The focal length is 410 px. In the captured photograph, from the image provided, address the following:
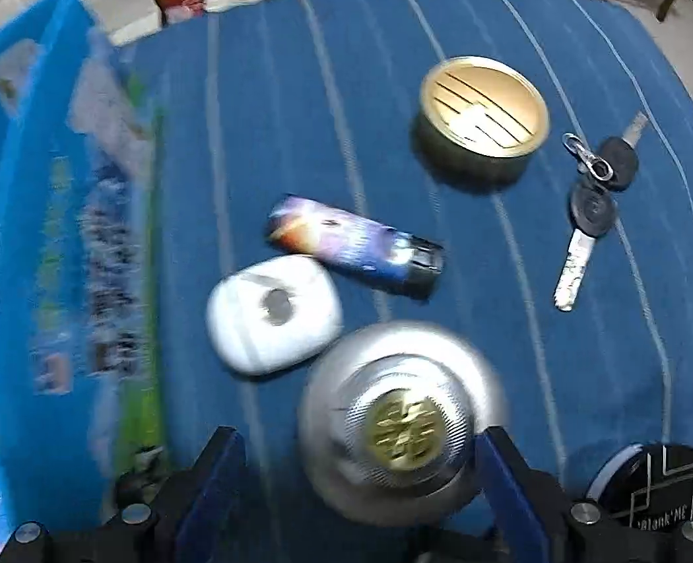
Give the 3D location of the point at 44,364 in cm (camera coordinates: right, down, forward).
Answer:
(-9.0, 2.2, 9.4)

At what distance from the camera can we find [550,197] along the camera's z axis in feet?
0.61

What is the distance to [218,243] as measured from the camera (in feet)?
0.63

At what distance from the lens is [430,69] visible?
0.21 metres

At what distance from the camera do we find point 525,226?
0.18 metres

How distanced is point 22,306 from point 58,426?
1.49 inches

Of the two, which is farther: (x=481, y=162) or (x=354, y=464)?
(x=481, y=162)

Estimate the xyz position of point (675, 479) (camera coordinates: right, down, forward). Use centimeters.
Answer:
(15.1, 8.6, 12.2)

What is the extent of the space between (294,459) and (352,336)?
0.07m

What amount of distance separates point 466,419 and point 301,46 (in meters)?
0.23

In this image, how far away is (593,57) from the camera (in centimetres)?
21.0

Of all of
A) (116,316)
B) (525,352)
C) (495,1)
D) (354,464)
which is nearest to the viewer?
(354,464)

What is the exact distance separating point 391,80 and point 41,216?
18.7cm

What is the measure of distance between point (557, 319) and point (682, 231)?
0.11 meters

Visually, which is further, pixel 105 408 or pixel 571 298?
pixel 571 298

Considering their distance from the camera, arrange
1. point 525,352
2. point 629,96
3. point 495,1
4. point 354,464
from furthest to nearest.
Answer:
1. point 495,1
2. point 629,96
3. point 525,352
4. point 354,464

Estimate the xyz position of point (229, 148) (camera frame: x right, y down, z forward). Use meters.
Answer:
(-0.063, -0.073, 0.206)

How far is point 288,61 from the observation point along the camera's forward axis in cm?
21.8

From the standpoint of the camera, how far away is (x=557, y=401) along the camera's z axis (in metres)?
0.16

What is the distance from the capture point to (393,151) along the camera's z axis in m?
0.20

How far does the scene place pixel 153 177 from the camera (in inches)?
7.87

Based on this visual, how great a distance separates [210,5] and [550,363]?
35.08 inches

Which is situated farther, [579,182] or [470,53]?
[470,53]
